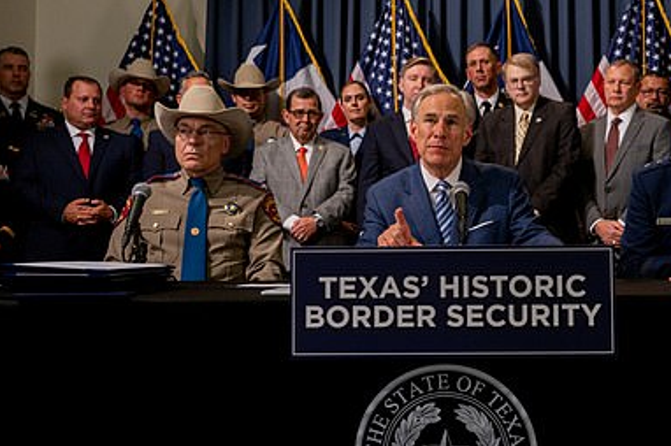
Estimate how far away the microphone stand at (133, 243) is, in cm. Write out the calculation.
Edge pixels: (134, 223), (134, 263)
True size across the line of sight: about 11.3 cm
Apparent size = 263 - 223 = 40 px
Focal length: about 910 px
Distance = focal length * true size / apparent size = 910 * 11.3 / 40 = 257.1 cm
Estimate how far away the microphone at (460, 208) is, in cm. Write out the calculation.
Edge pixels: (461, 181), (459, 245)
True size across the line of sight: about 15.8 cm
Apparent size = sqrt((461 - 459)^2 + (245 - 181)^2) = 64 px
Distance = focal length * true size / apparent size = 910 * 15.8 / 64 = 224.7 cm
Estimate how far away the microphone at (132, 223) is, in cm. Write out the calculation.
Edge pixels: (138, 183), (133, 263)
True size across the line of sight: about 21.6 cm
Apparent size = sqrt((138 - 133)^2 + (263 - 183)^2) = 80 px
Distance = focal length * true size / apparent size = 910 * 21.6 / 80 = 245.7 cm
